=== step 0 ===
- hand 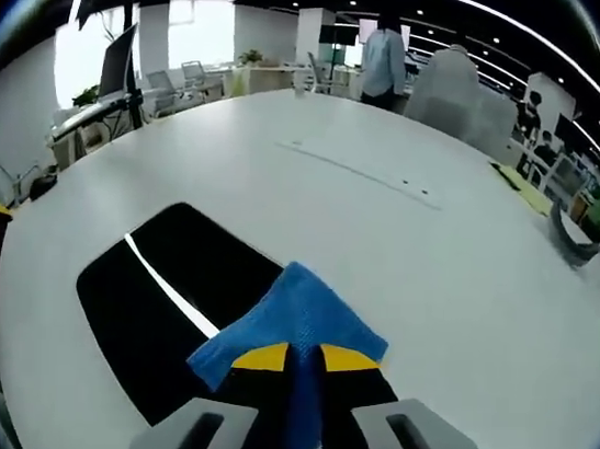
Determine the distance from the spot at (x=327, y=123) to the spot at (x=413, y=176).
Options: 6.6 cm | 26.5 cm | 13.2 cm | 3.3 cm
26.5 cm
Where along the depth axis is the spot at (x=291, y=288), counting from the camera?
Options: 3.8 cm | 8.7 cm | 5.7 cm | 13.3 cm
13.3 cm
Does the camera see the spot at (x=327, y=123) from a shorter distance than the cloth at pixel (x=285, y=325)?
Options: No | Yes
No
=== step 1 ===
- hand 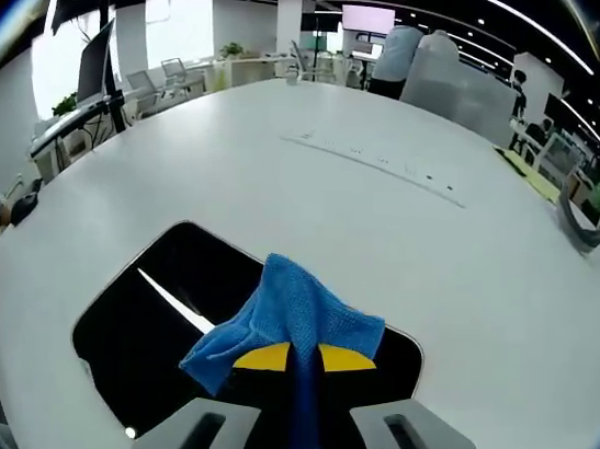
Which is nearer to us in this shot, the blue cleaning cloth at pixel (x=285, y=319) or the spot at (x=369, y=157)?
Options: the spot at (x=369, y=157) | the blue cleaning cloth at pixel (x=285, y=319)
the blue cleaning cloth at pixel (x=285, y=319)
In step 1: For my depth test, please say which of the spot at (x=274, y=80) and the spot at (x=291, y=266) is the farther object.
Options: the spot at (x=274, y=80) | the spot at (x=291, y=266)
the spot at (x=274, y=80)
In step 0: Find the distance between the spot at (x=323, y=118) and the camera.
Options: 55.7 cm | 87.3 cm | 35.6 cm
55.7 cm
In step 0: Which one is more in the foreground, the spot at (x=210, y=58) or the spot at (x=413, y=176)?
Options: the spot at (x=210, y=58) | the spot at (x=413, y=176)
the spot at (x=413, y=176)
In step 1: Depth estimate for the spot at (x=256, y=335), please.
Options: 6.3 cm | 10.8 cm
10.8 cm
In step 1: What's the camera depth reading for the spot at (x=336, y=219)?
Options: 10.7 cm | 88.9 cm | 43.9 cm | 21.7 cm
21.7 cm
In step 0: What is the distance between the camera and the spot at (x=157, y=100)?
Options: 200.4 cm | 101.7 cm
200.4 cm
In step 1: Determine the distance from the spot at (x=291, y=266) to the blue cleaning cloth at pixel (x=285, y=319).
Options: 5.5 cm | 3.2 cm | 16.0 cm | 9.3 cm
3.2 cm
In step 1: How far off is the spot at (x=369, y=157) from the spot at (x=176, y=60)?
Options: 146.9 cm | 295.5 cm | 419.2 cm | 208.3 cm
419.2 cm
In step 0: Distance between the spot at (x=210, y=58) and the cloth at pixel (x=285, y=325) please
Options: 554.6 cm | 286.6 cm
554.6 cm
